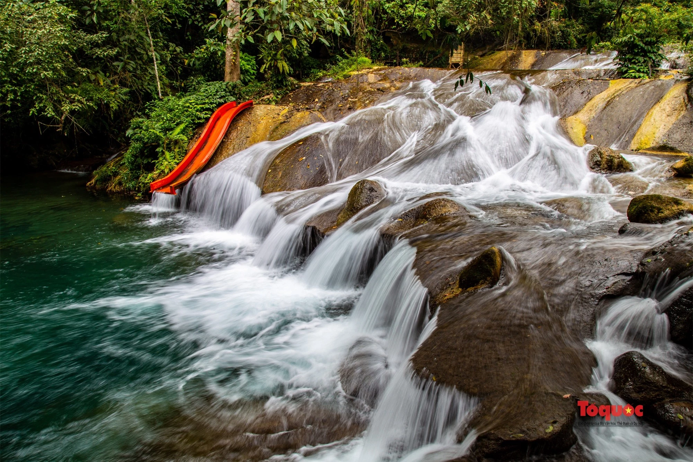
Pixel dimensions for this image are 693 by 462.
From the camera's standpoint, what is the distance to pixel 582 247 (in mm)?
3779

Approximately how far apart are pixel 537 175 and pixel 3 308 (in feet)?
25.0

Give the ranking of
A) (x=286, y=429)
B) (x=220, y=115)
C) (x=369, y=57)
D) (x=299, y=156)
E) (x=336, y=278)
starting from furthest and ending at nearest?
(x=369, y=57), (x=220, y=115), (x=299, y=156), (x=336, y=278), (x=286, y=429)

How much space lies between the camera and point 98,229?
7.39 m

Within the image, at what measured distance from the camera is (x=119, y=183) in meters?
10.3

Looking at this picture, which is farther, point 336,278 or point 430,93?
point 430,93

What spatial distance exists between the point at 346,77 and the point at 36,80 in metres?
7.42

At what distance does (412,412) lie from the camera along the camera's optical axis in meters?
2.68

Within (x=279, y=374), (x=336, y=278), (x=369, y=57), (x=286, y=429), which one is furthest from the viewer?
(x=369, y=57)

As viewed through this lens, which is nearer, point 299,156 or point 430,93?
point 299,156

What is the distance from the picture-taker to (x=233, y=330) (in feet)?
14.2

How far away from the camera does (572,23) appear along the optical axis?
57.3 feet

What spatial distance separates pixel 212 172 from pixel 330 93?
151 inches

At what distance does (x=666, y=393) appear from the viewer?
7.89 ft

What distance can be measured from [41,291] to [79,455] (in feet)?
10.7

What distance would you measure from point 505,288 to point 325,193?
4.21 m

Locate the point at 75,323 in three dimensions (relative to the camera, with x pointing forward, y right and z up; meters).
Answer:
(4.42, -2.98, -1.02)

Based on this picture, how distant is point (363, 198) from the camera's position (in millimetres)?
5934

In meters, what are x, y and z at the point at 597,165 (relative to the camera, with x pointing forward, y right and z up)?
(6.37, 3.97, 1.04)

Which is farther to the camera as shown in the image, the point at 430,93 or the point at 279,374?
the point at 430,93

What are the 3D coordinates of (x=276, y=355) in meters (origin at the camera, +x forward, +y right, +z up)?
(3.89, -0.68, -1.21)

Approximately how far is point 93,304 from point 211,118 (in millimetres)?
5953

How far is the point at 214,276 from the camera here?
18.6ft
